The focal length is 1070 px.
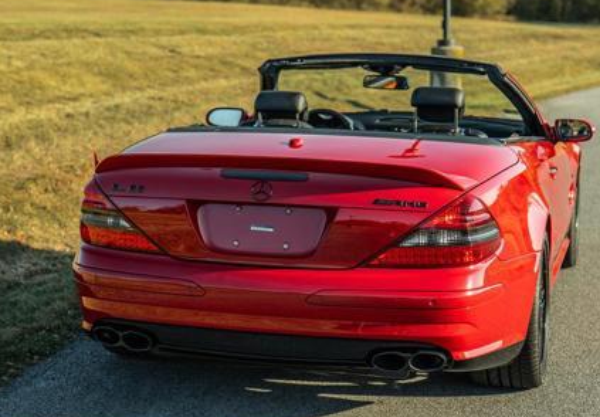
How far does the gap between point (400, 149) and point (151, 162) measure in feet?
3.21

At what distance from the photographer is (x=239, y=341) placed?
13.2 ft

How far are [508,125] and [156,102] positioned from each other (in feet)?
36.9

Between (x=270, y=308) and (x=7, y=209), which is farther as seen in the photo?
(x=7, y=209)

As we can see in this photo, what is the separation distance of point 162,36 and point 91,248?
78.1 ft

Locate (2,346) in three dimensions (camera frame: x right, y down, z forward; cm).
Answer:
(-142, 66, 516)

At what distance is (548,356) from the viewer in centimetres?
509

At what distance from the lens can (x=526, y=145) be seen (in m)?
5.00

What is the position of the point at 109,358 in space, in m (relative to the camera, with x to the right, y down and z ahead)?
(-0.89, 0.70, 5.06)

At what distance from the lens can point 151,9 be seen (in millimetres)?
42981

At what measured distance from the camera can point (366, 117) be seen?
621 centimetres

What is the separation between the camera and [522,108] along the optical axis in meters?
5.55

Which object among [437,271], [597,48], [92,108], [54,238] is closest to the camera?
[437,271]

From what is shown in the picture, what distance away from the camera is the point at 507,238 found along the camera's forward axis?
4125 millimetres

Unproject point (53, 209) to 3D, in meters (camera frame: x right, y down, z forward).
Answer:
(-2.13, 0.00, 9.31)

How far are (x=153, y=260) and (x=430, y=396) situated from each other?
132cm

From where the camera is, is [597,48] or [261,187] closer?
[261,187]

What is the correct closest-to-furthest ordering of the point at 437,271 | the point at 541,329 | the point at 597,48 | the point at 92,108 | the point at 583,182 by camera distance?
1. the point at 437,271
2. the point at 541,329
3. the point at 583,182
4. the point at 92,108
5. the point at 597,48

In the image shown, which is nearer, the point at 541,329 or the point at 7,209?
the point at 541,329

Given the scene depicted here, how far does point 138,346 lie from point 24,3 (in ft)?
127

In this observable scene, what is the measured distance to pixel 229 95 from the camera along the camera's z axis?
18.5m

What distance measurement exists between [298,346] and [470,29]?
146ft

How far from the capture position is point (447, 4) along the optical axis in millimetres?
17731
